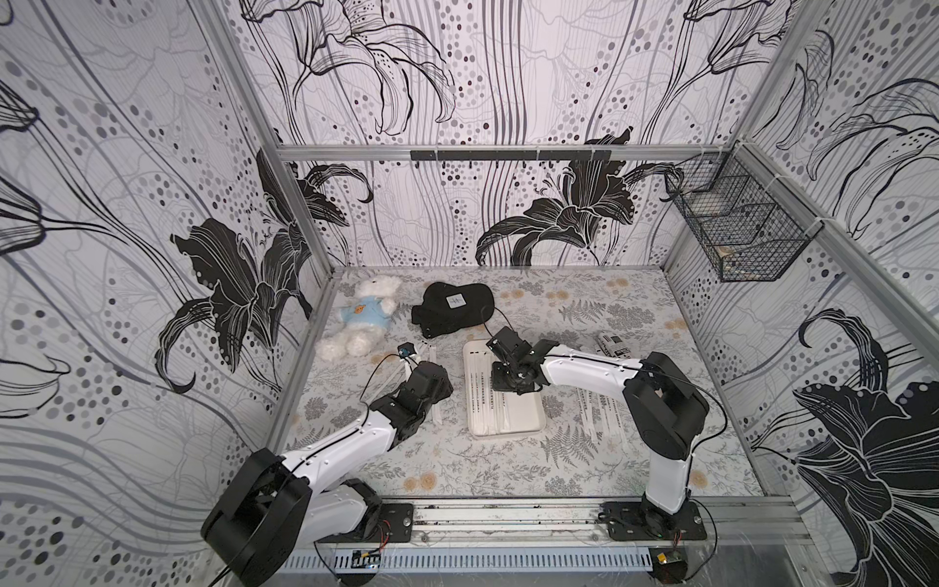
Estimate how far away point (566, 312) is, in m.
1.119
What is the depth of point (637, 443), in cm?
85.8
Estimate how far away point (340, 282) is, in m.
1.213
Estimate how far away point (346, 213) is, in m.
1.108
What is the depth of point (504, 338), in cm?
74.2
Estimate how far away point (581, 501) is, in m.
0.785
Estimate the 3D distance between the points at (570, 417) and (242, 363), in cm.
80.9
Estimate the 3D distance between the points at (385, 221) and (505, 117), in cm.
48.4
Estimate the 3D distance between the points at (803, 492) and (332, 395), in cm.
109.7
